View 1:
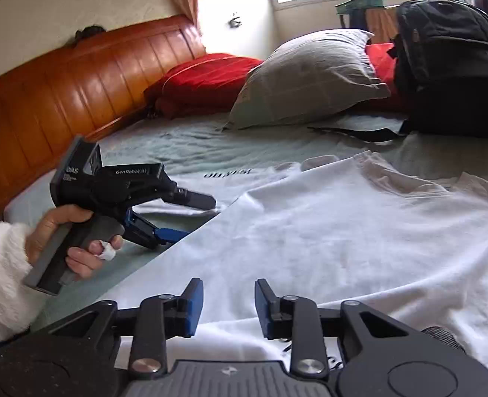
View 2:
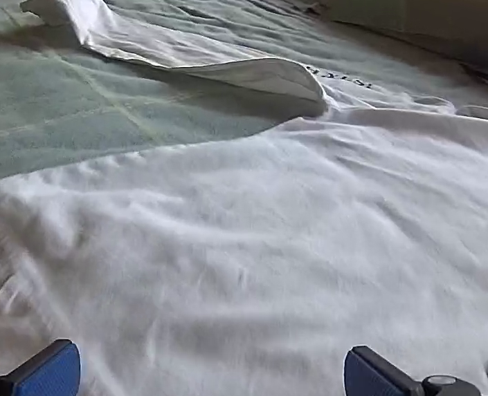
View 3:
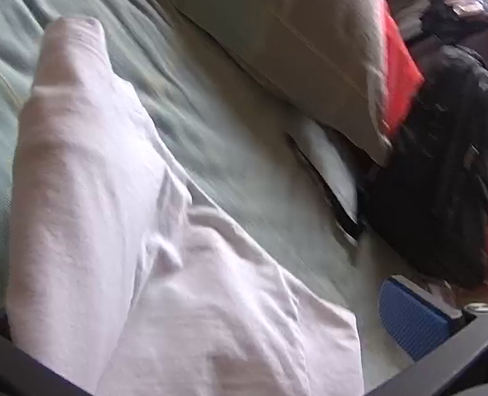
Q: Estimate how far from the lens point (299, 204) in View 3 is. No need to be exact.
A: 571 mm.
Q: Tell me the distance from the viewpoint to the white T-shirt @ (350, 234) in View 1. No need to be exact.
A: 278 mm.
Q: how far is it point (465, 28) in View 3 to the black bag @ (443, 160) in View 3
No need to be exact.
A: 1177 mm.
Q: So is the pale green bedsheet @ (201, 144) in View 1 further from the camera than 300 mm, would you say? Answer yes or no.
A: Yes.
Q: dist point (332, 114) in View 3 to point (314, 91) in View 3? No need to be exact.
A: 53 mm.
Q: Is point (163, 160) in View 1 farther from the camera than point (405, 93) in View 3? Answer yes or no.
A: No.
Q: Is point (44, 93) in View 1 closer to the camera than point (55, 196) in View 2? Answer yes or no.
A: No.
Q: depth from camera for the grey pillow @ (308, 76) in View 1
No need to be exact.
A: 623 mm.
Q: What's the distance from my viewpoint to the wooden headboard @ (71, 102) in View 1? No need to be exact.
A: 1066 mm.
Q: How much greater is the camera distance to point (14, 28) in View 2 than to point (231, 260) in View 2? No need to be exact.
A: 289 mm.
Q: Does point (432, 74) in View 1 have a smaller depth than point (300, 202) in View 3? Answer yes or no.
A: Yes.
